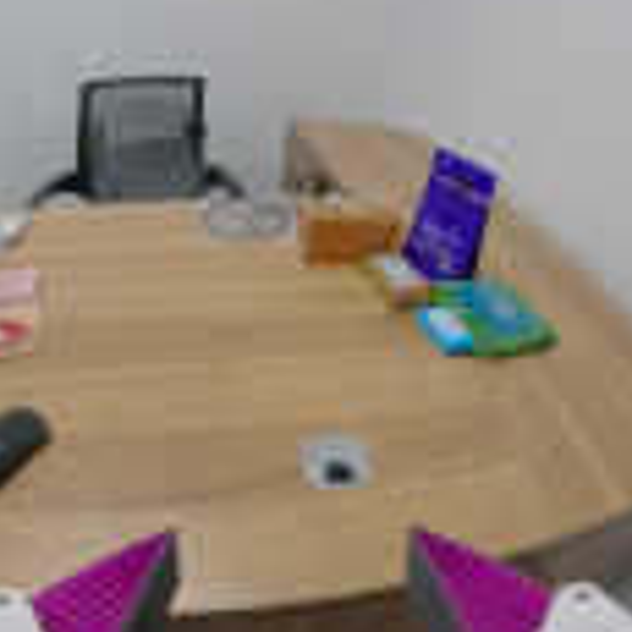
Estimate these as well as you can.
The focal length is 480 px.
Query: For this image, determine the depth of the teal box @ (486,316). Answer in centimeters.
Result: 63.7 cm.
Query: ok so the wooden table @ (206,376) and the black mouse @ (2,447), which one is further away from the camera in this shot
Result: The wooden table.
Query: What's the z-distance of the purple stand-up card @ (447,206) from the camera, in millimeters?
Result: 708 mm.
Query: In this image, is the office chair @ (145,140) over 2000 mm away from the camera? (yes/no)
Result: No.
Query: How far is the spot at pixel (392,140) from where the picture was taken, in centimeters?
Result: 154.8 cm.
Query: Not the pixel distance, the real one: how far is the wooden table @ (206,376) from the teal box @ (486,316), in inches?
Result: 15.1 in.
